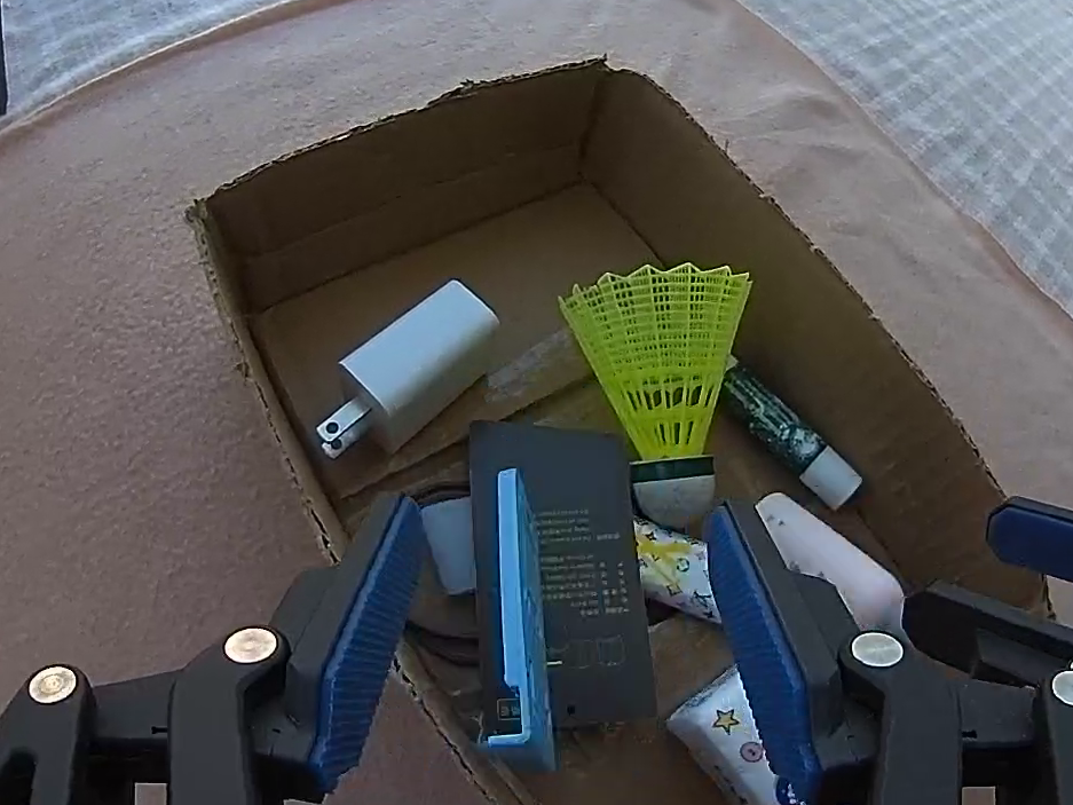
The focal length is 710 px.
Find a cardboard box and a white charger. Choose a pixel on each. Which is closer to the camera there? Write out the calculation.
Cardboard box: pixel (545, 181), depth ≈ 27.8 cm
White charger: pixel (411, 367), depth ≈ 19.8 cm
Compare the depths: 19.8 < 27.8
Closer: white charger
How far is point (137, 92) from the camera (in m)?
0.29
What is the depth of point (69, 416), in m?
0.21
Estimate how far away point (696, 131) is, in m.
0.23
